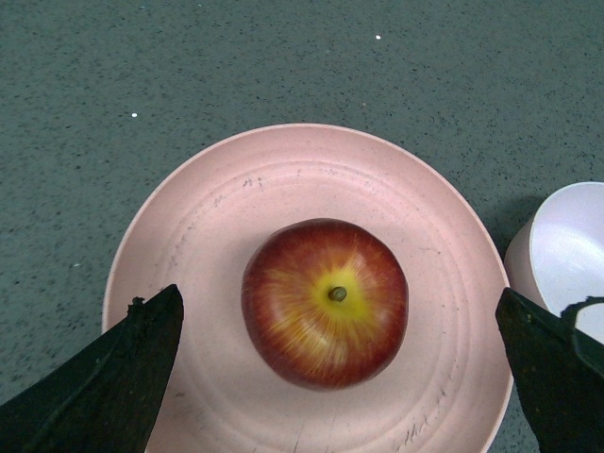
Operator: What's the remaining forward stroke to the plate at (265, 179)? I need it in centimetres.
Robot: 14.9cm.
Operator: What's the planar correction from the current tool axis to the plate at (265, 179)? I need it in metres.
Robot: 0.033m left, then 0.026m down.
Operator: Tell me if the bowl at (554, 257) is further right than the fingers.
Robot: Yes.
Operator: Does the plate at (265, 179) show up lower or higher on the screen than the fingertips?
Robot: Higher.
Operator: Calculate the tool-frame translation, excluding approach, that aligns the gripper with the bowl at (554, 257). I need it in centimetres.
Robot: 16.6cm right, then 7.8cm down.
